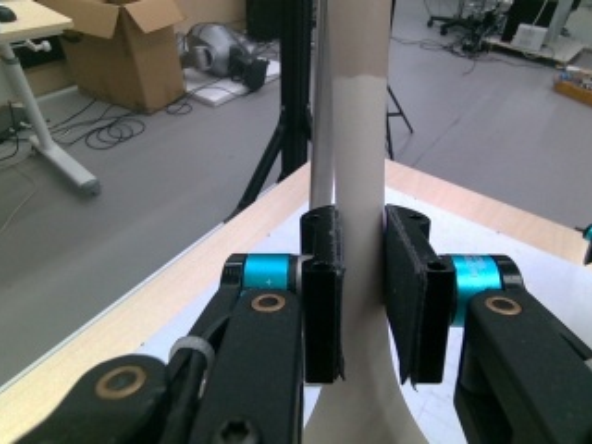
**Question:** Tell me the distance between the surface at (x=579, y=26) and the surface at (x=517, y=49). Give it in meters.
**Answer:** 0.90

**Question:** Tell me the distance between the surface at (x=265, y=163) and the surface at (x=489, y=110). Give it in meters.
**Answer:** 1.60

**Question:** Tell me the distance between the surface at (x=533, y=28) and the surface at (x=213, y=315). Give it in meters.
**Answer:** 3.72

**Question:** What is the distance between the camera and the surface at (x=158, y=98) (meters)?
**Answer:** 2.17

